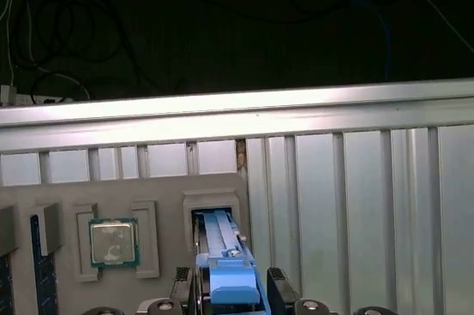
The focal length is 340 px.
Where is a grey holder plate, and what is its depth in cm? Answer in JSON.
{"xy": [69, 195], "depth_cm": 26.5}
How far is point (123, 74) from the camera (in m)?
1.094
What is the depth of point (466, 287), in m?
0.284
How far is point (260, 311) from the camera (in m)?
0.118
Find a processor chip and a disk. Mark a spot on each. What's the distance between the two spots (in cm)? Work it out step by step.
Processor chip: at (114, 242), depth ≈ 25.5 cm
Disk: at (231, 284), depth ≈ 11.9 cm
Gap in the image plane ≈ 8.4 cm
Depth gap = 25.5 − 11.9 = 13.6 cm
Total distance = √(gap in the image plane² + depth gap²) = √(8.4² + 13.6²) = 16.0 cm
